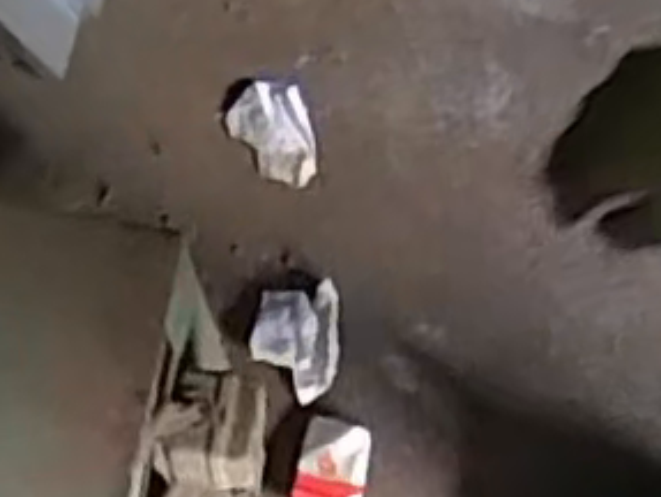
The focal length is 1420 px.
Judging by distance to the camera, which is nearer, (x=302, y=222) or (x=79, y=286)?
(x=79, y=286)

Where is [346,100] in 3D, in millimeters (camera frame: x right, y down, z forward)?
(17, -157, 1522)

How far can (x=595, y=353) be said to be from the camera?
1439mm

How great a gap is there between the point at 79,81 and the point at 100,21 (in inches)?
2.61

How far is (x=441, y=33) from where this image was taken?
1.542 meters

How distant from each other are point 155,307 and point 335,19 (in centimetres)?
90.9

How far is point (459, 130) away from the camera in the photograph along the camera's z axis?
1516mm

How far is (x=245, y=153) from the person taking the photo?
1492 mm

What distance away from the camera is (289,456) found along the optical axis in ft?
4.550

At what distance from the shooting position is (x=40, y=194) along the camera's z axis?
1498 millimetres

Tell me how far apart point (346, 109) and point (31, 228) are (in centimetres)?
85.2

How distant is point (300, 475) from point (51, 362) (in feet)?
2.393

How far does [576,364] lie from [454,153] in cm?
25.8

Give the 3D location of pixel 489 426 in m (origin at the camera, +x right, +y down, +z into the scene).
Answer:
(0.159, 0.178, 1.417)

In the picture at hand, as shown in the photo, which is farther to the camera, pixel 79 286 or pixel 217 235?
pixel 217 235

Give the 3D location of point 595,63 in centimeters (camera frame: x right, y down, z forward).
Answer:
(28.1, -19.6, 153.0)

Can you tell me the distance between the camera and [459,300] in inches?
57.29

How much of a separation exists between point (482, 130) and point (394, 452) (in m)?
0.358

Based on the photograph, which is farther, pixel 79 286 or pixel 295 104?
pixel 295 104

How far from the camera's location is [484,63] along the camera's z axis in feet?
5.027

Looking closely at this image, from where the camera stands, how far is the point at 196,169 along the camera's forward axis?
149.9cm
